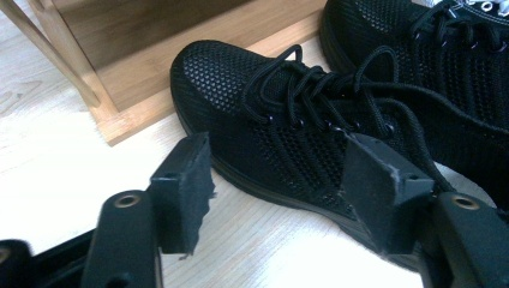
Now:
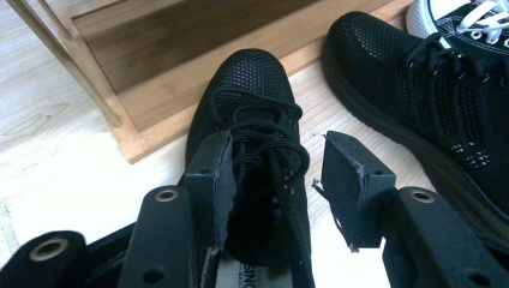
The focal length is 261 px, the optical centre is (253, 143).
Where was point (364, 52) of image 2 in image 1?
[365, 23]
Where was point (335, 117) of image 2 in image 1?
hidden
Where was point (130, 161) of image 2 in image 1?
[109, 143]
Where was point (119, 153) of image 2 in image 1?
[97, 134]
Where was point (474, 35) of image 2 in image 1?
[485, 7]
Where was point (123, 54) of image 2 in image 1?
[102, 27]
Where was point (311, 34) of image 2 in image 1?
[308, 7]
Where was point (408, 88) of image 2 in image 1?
[414, 61]
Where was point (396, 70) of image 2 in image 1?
[401, 42]
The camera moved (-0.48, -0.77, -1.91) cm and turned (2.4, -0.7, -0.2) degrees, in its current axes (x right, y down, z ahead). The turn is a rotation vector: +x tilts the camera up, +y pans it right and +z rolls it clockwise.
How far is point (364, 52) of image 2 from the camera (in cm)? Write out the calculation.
In image 1: (365, 23)
Lens distortion: small
With the camera's turn undone = (365, 23) rotated by (-2.4, 0.7, 0.2) degrees = (367, 36)
Shift in y = 36 - 52 = -16 px
Pixels from centre = 36 - 143 = -107 px
Depth = (focal length * move down - pixels from centre * move ahead) / shift = (261 * (-0.77) - (-107) * (-1.91)) / (-16) = (-200.97 - 204.37) / (-16) = -405.34 / (-16) = 25.3 cm
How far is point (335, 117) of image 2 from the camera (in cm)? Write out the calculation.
In image 1: hidden, so can't triangulate
Depth ≈ 28.0 cm
